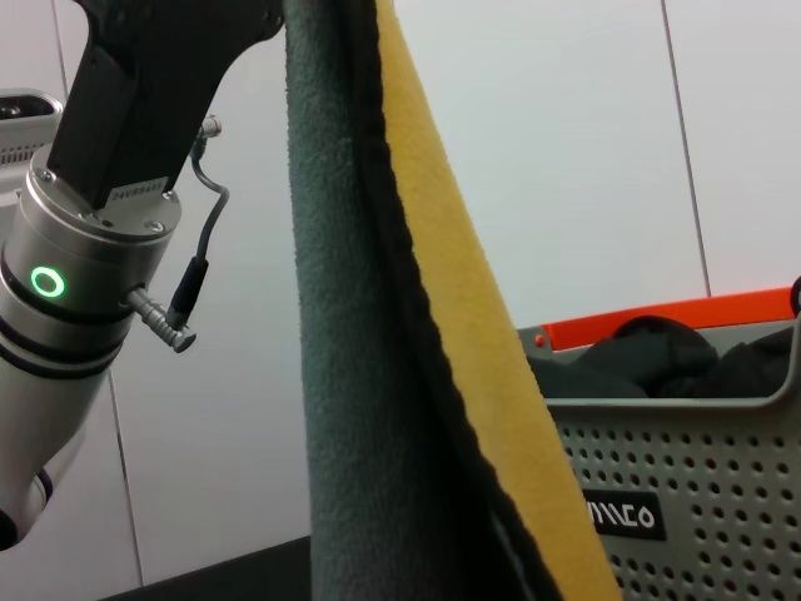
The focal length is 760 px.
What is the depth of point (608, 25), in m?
0.71
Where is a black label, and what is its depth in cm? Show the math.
Pixel: (627, 513)
Opposite edges: (622, 536), (625, 492)
Size in the image = √((625 − 622)² + (536 − 492)²) = 44 px
True size ≈ 2.3 cm
Distance = focal length × true size / size in the image = 760 × 2.3 / 44 = 39.7 cm
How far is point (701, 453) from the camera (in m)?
0.33
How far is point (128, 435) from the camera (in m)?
0.75
